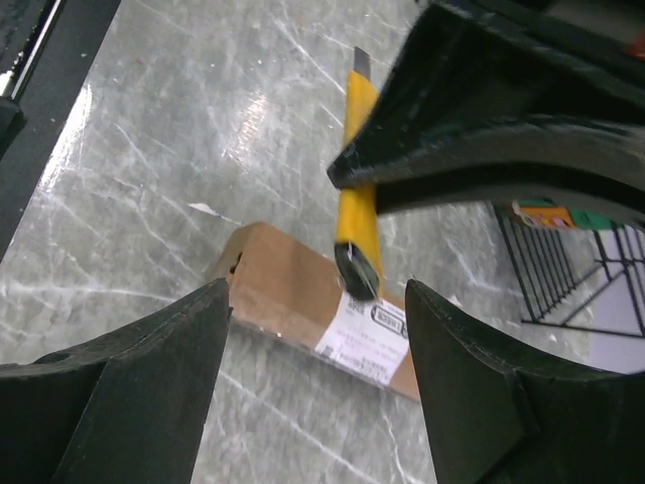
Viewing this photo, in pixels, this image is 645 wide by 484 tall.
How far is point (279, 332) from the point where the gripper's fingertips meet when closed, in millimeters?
147

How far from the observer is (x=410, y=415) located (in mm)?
429

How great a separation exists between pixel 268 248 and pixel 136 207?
119 mm

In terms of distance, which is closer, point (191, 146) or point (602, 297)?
point (191, 146)

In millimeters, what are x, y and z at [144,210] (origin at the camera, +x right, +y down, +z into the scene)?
(-149, -24, 317)

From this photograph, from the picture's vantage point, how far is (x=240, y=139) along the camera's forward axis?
357mm

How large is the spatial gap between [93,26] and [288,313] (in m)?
0.271

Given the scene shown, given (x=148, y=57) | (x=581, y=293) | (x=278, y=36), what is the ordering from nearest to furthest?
1. (x=148, y=57)
2. (x=278, y=36)
3. (x=581, y=293)

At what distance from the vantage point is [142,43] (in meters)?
0.323

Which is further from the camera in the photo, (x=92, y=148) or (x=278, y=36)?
(x=278, y=36)

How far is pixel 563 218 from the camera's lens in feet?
1.441

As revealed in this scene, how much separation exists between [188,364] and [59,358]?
0.034 meters

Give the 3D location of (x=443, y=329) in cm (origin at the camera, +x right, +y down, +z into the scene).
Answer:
(2.8, 2.2, 9.7)

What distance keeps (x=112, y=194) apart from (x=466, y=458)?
0.311 metres

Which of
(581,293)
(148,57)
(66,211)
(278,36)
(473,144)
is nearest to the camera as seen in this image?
(473,144)

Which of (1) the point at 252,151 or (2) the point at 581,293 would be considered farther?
(2) the point at 581,293

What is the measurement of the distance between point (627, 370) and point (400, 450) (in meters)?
0.363

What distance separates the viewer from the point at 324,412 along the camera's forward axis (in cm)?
38.1

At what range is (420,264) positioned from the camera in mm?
446

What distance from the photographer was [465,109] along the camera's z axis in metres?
0.134

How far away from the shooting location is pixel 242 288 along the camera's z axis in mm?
272

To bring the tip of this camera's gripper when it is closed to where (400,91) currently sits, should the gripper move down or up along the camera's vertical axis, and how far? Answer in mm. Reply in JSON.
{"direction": "up", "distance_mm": 78}

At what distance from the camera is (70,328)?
0.948 ft

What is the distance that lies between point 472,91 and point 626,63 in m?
0.050

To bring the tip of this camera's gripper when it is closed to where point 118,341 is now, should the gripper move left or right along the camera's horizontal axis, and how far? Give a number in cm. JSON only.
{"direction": "left", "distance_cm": 4.2}

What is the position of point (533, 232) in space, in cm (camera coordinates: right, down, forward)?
(27.6, -1.0, 53.4)

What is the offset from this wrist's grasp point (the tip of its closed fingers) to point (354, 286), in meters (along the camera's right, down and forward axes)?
(0.015, 0.001, 0.010)
